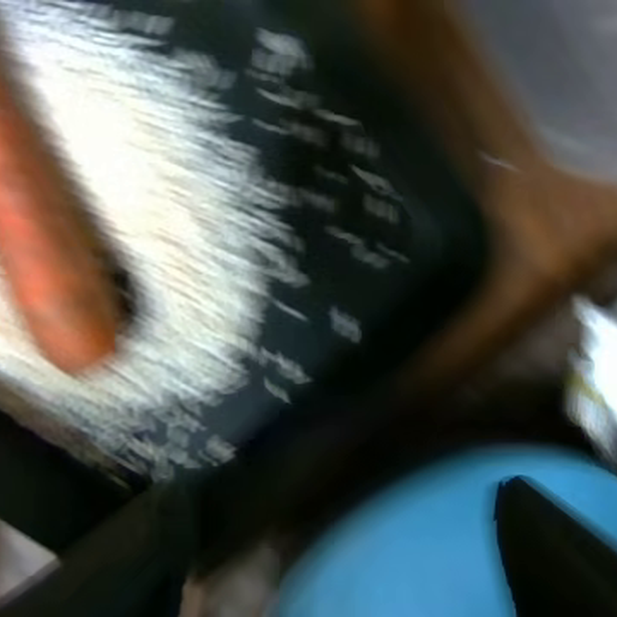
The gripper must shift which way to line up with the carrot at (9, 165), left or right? left
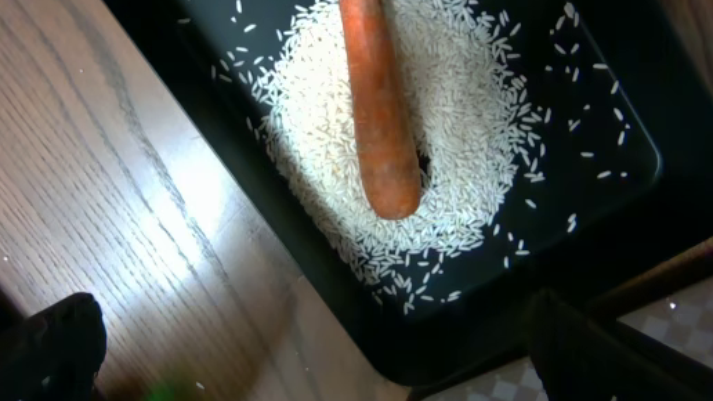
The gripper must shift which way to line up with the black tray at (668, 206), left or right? right
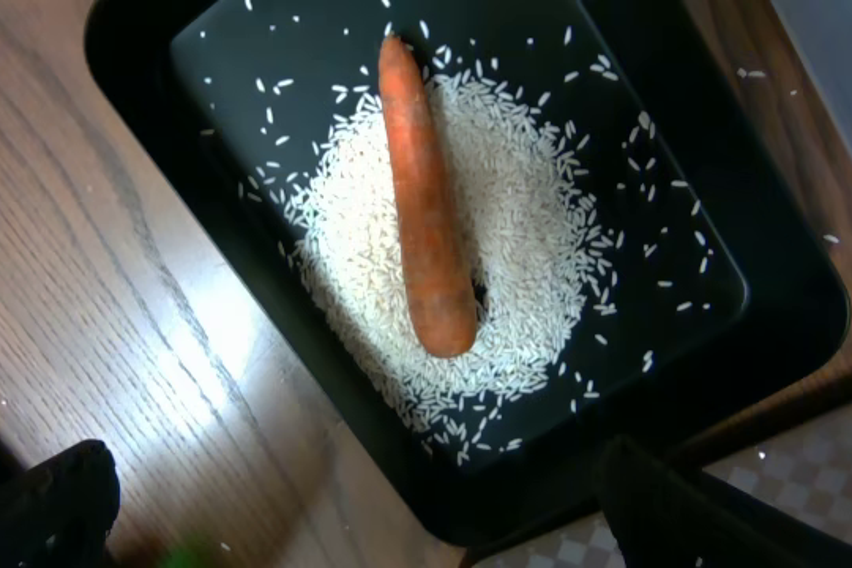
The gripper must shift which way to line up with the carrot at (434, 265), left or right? right
